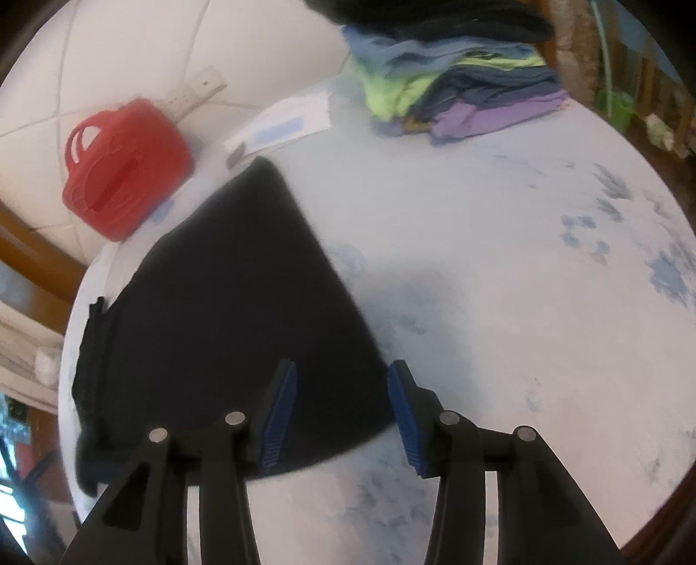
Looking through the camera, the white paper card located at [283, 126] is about 399 millimeters away.
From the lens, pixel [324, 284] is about 234 millimeters away.
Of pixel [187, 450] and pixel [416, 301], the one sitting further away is pixel [416, 301].
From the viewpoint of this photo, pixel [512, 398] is 145 millimeters away.
